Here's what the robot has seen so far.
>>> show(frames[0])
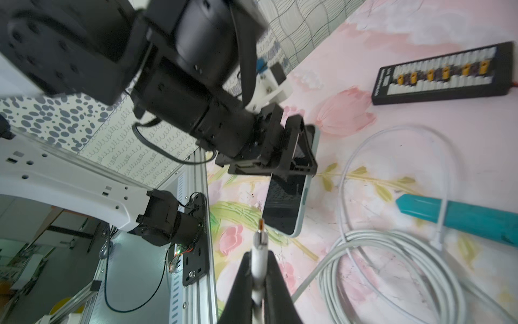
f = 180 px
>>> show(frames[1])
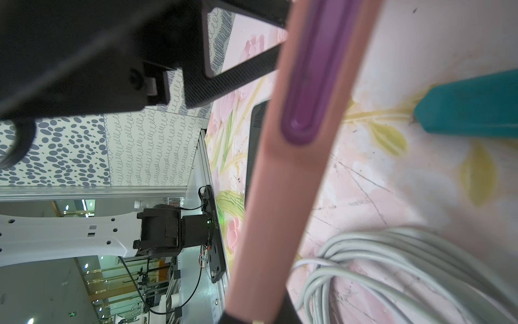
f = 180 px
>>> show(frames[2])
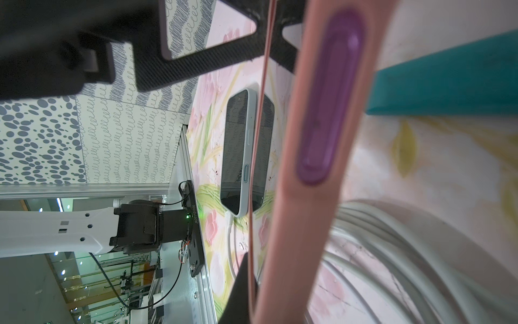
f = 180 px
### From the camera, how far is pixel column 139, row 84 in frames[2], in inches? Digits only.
3.6

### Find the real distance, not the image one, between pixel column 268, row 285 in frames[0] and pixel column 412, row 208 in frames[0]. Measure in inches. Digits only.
9.2

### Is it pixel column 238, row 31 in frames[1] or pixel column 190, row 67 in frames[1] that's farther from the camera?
pixel column 238, row 31 in frames[1]

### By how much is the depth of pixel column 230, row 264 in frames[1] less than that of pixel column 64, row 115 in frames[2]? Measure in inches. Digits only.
5.1

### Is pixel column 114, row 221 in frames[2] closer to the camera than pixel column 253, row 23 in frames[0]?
No

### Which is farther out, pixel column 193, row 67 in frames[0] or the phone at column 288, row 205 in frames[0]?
phone at column 288, row 205 in frames[0]

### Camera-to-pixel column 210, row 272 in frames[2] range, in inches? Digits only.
12.6

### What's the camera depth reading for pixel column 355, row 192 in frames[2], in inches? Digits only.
4.6

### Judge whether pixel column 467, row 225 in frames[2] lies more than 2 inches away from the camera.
Yes

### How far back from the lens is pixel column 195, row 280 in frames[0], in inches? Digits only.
14.6

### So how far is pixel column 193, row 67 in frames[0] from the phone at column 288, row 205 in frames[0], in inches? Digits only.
7.6

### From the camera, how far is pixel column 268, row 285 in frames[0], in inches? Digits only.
2.8

